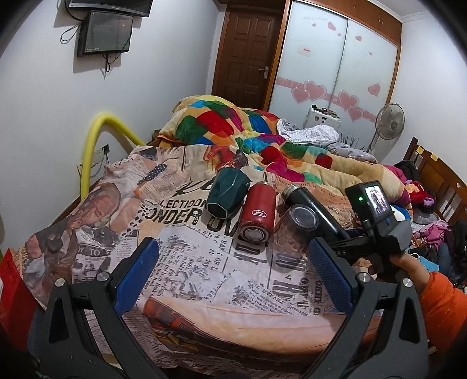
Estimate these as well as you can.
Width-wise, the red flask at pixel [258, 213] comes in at 0.056 m.
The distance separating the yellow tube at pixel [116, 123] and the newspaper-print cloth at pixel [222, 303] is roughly 1.298 m.
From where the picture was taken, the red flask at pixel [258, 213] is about 0.286 m away.
